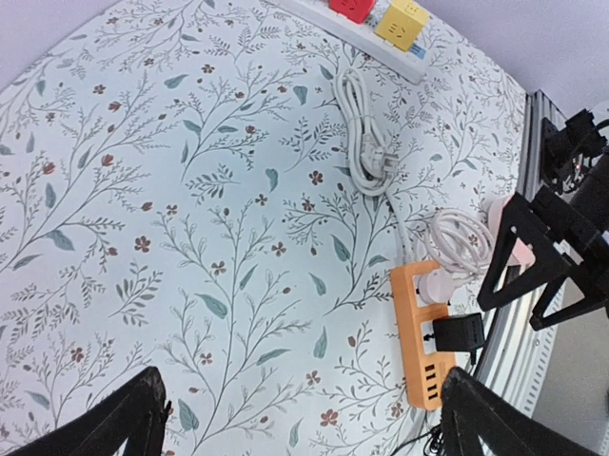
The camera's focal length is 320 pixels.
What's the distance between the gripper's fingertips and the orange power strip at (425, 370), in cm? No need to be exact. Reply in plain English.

Straight-line range from the fingertips to the orange power strip at (425, 370): 26 cm.

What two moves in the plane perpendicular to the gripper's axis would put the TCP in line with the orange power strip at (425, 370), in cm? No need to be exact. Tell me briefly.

Go 13 cm right and 17 cm down.

